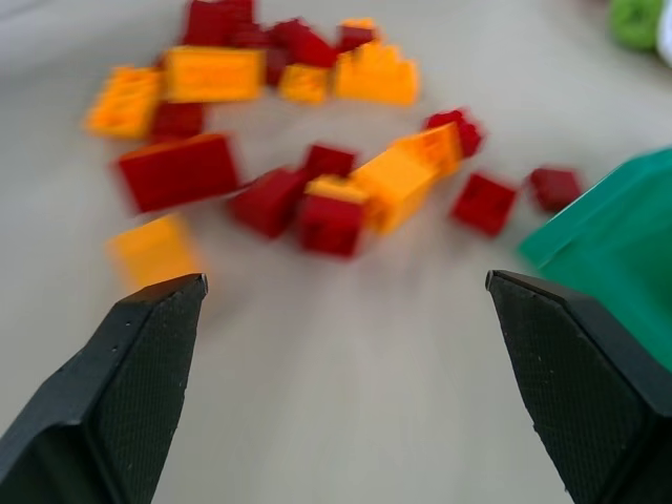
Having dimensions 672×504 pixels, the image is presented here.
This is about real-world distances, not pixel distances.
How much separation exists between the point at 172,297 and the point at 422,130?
10.33 inches

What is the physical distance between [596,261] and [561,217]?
2.7 cm

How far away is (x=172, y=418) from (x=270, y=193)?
142 mm

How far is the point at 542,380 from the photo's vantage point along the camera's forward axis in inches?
3.12

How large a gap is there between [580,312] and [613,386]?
0.014 meters

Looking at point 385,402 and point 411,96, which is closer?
point 385,402

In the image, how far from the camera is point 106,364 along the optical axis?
0.062m

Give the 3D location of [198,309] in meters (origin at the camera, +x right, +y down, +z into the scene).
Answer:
(-0.032, 0.014, 0.101)

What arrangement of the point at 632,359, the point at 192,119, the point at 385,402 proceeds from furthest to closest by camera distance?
1. the point at 192,119
2. the point at 385,402
3. the point at 632,359

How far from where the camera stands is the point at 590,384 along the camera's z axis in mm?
66

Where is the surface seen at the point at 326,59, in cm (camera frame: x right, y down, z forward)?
(-0.3, -14.3, 30.7)

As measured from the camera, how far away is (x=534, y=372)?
0.082 m

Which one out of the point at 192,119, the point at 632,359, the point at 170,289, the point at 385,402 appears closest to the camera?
the point at 632,359

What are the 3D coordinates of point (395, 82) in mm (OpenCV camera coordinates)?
(48, -125, 305)

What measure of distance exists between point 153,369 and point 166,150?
154mm

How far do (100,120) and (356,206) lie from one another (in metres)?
0.159

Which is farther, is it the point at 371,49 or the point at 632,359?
the point at 371,49

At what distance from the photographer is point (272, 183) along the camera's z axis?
21.5 cm

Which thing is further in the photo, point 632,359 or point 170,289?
point 170,289

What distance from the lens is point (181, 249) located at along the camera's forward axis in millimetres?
181

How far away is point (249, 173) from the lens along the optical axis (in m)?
0.261

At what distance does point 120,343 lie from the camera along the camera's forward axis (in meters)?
0.065

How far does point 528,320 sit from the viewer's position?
3.36 inches
